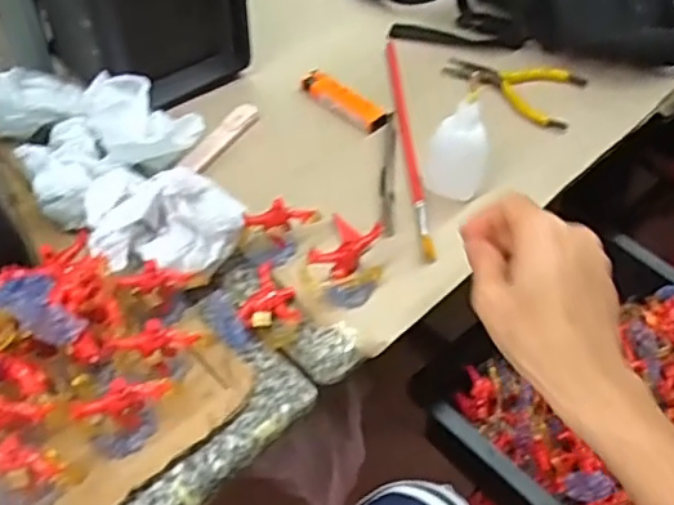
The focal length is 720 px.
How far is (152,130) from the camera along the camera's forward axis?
522 mm

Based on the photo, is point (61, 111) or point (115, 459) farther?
point (61, 111)

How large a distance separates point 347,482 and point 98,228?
0.794 meters

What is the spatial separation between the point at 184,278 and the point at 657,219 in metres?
1.433

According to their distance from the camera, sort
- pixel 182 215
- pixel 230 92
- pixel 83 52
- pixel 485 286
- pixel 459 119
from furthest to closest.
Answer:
pixel 230 92 → pixel 83 52 → pixel 459 119 → pixel 182 215 → pixel 485 286

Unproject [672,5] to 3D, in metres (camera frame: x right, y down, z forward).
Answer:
(0.318, -0.235, 0.669)

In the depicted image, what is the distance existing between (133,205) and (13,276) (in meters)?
0.080

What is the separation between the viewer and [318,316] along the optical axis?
475 mm

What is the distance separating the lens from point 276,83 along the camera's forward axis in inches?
25.30

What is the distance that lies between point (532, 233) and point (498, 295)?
36 mm

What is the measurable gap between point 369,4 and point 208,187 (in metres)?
0.367

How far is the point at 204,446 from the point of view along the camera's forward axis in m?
0.419

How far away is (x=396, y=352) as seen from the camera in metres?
1.232

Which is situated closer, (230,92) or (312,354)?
(312,354)

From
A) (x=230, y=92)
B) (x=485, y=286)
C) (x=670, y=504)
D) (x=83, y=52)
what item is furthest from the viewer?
(x=230, y=92)

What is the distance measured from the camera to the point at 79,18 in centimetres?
53.0

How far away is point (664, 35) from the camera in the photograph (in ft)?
2.190

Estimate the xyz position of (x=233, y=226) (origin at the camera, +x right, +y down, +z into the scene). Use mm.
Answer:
(-66, -17, 468)

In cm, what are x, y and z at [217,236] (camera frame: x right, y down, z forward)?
(-7.6, -1.0, 46.8)

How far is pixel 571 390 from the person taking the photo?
1.099ft

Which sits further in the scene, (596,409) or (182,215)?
(182,215)

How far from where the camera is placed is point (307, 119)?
63.3cm

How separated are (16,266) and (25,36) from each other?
0.776 ft
